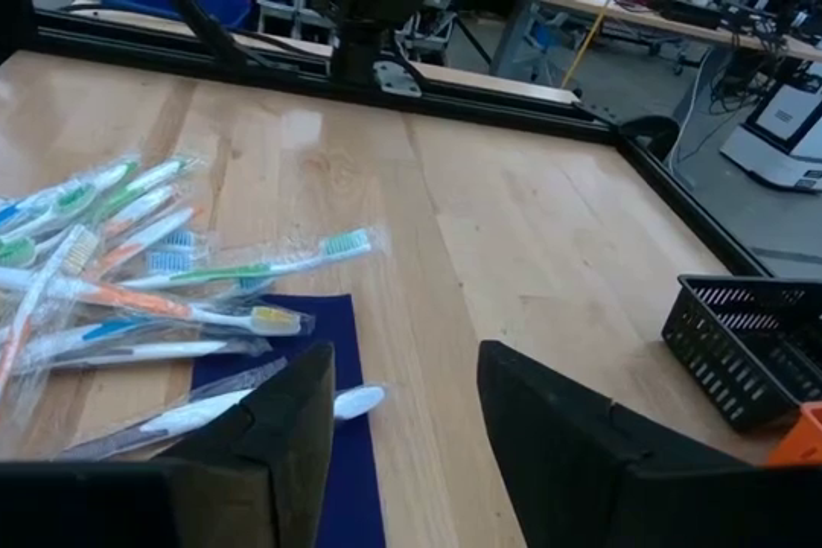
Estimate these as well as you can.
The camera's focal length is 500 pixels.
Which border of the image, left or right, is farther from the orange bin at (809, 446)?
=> left
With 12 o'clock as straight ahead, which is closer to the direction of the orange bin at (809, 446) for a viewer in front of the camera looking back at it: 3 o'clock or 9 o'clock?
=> 9 o'clock
